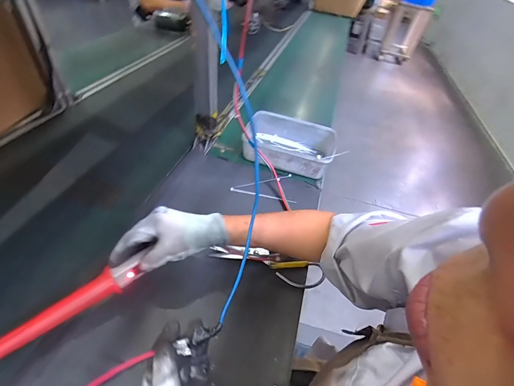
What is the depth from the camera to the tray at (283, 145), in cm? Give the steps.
Edge pixels: (241, 136), (331, 161)
Physical size across the view: about 24.0 cm
Size in pixels = sqrt((331 - 241)^2 + (161 - 136)^2) = 93 px
Focal length: about 270 px
Depth = focal length * physical size / size in pixels = 270 * 24.0 / 93 = 69.7 cm
